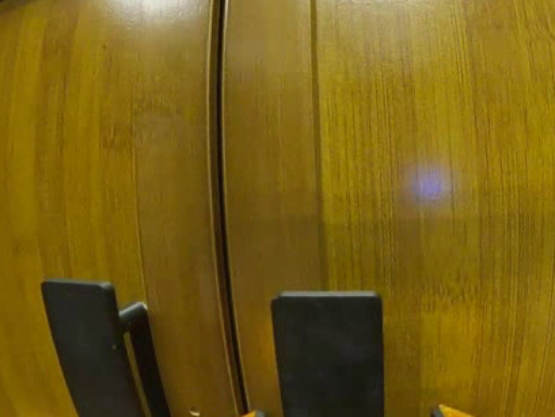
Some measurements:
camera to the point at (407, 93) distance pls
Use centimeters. 14.3 cm
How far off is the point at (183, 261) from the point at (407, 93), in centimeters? 10.7 cm
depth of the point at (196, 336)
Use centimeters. 15.7 cm
